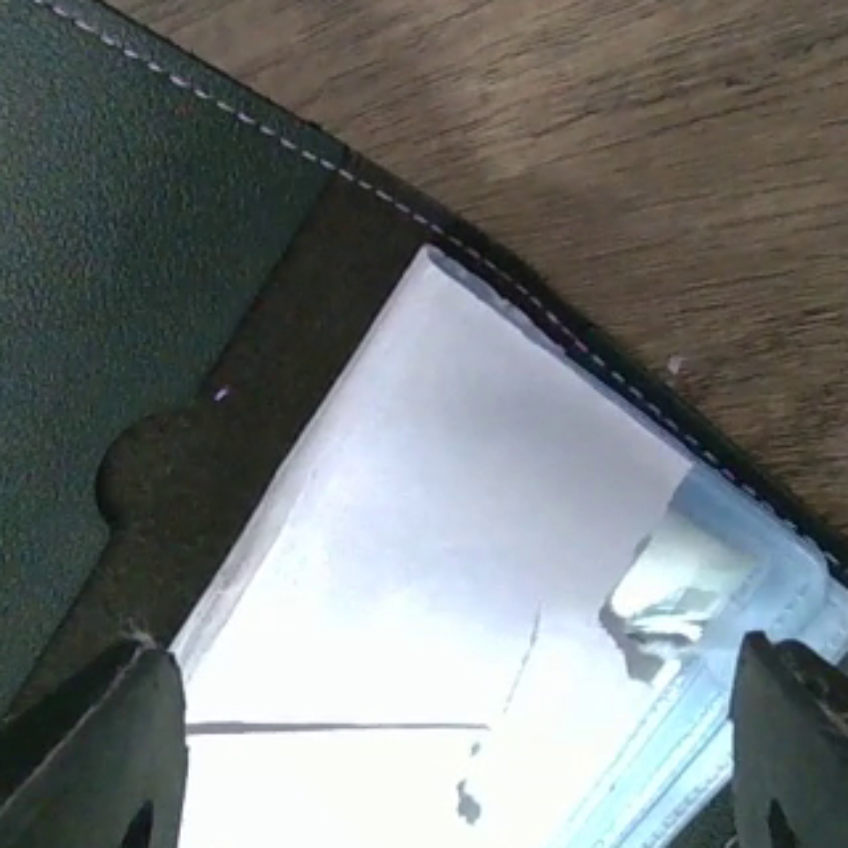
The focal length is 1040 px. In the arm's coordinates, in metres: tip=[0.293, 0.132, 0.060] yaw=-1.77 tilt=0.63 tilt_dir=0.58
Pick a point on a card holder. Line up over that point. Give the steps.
Card holder: pixel (41, 284)
Where the gripper would land: (566, 627)
Gap right in the picture: about -0.063 m
Gap up in the picture: about 0.039 m
Picture right, in the arm's axes = (cos(yaw), sin(yaw)) = (cos(-1.77), sin(-1.77)) = (-0.198, -0.980)
Picture up, in the arm's axes = (-sin(yaw), cos(yaw)) = (0.980, -0.198)
Move = gap right * picture right + gap up * picture up = -0.063 * (-0.198, -0.980) + 0.039 * (0.980, -0.198) = (0.051, 0.054) m
New position = tip + move = (0.293, 0.132) + (0.051, 0.054) = (0.344, 0.186) m
Distance to move = sqrt(0.051^2 + 0.054^2) = 0.074 m
Already lined up (within 0.02 m)? 0.074 >= 0.02, so no
